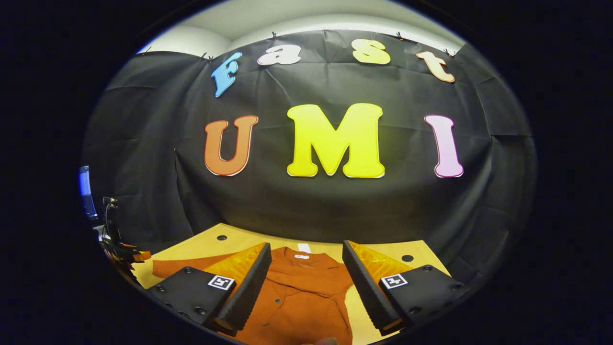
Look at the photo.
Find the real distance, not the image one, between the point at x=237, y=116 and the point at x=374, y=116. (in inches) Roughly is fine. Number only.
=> 24
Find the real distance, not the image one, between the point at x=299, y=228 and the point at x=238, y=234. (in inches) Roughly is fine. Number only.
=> 13
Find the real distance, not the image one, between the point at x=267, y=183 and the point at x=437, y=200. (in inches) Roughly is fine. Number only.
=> 30
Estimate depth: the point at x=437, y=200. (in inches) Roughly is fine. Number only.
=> 19
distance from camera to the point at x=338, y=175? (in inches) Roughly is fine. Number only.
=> 22
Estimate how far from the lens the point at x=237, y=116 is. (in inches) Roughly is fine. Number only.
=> 25
